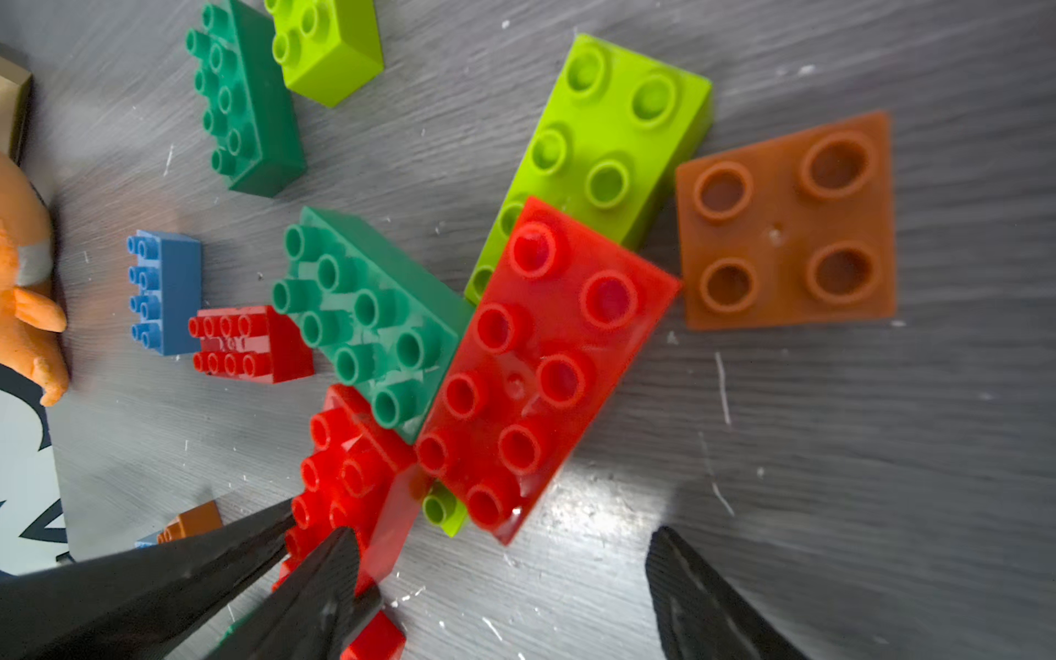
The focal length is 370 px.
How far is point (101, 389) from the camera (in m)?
0.36
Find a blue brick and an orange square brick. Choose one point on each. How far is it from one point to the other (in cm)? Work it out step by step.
Blue brick: at (166, 271), depth ≈ 20.9 cm
Orange square brick: at (786, 204), depth ≈ 6.7 cm
Difference across the image ≈ 24.4 cm
Depth difference = 20.9 - 6.7 = 14.2 cm
Straight-line distance = sqrt(difference across the image^2 + depth difference^2) = sqrt(24.4^2 + 14.2^2) = 28.2 cm
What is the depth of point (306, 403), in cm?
18.4
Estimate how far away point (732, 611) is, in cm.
6.8
